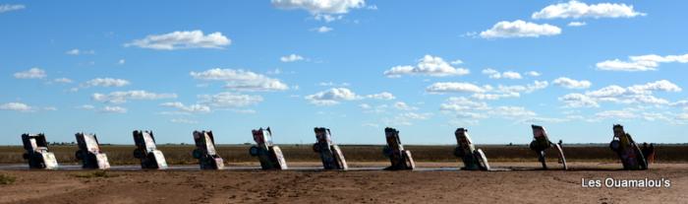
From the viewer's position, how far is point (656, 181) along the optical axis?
29.8 metres

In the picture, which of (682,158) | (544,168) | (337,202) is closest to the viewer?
(337,202)

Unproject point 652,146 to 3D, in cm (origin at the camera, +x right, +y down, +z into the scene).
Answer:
(1599, 230, 4216)

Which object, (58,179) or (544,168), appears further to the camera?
(544,168)

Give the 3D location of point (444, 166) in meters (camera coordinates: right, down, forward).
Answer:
(5.71, 3.62, 46.06)

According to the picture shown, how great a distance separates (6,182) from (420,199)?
16077 mm

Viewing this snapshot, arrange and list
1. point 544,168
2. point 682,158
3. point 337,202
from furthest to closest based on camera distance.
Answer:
point 682,158 → point 544,168 → point 337,202

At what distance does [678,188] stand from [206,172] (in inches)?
807

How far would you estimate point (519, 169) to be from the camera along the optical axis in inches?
1583

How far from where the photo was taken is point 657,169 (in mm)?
39375

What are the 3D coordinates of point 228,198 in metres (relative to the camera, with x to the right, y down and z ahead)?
(-3.39, 2.83, 23.86)

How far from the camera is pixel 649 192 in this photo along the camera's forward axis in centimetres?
2514

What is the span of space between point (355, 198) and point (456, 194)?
3.21 meters

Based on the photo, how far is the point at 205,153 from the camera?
1662 inches

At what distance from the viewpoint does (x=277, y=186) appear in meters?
28.6

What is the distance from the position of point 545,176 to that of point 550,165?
13.2 meters

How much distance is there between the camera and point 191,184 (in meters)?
29.4

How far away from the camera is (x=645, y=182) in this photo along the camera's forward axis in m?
29.4

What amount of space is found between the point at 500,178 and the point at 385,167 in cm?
1415

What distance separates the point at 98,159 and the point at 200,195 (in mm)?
20214

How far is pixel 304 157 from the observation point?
254 feet

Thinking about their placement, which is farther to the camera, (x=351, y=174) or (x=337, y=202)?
(x=351, y=174)

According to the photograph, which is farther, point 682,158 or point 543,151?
point 682,158
